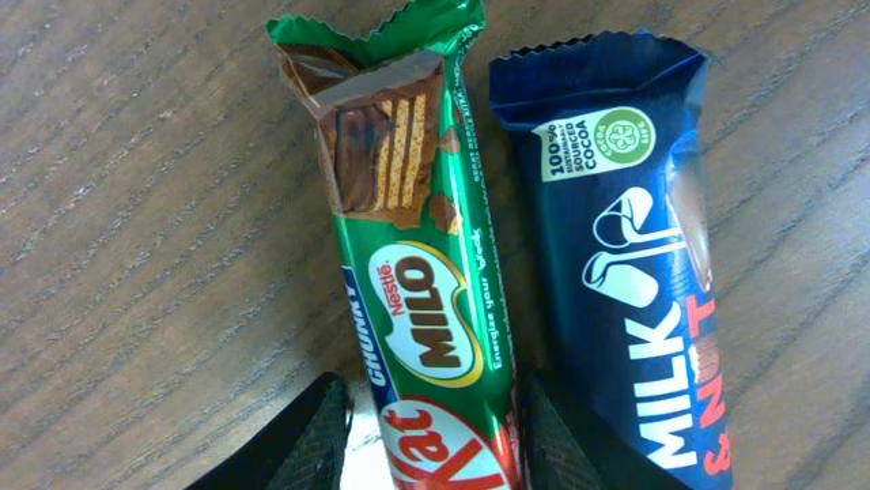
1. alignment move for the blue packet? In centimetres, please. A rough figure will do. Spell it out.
Right by three centimetres; up by six centimetres.
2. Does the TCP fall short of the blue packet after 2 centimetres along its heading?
No.
